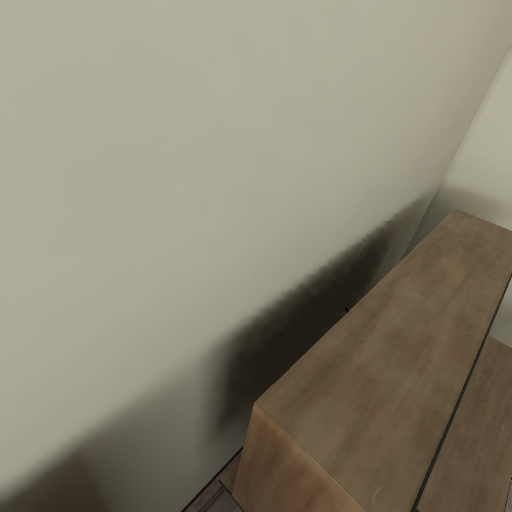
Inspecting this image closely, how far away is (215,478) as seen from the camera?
1471 millimetres

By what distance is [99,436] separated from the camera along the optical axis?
64.1 centimetres

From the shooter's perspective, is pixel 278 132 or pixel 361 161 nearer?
pixel 278 132

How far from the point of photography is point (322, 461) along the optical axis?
0.576 metres

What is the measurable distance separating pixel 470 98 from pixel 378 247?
800mm

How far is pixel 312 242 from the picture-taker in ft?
3.121

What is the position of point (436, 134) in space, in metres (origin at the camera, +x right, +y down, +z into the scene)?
(0.774, -0.521, 1.363)

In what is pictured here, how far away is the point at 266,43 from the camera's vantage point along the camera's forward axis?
0.459 metres

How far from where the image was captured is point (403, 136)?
107.4 centimetres

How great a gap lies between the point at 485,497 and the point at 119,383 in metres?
1.263

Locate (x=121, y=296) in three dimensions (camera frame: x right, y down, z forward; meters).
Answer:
(-0.210, 0.063, 0.496)

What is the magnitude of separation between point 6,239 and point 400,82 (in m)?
0.941

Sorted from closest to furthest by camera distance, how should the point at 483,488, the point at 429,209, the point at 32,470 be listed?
1. the point at 32,470
2. the point at 483,488
3. the point at 429,209

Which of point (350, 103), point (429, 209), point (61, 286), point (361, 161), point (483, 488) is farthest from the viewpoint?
point (429, 209)

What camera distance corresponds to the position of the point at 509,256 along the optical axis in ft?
4.119

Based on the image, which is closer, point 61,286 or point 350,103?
point 61,286

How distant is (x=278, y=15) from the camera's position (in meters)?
0.450

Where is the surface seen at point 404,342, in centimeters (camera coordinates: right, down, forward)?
(38.7, 22.5, 82.8)

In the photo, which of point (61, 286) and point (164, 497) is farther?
point (164, 497)

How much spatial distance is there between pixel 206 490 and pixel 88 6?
175.0cm

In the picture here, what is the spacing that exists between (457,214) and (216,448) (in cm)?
150.0

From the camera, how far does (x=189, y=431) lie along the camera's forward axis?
981 millimetres

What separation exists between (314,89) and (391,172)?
697mm
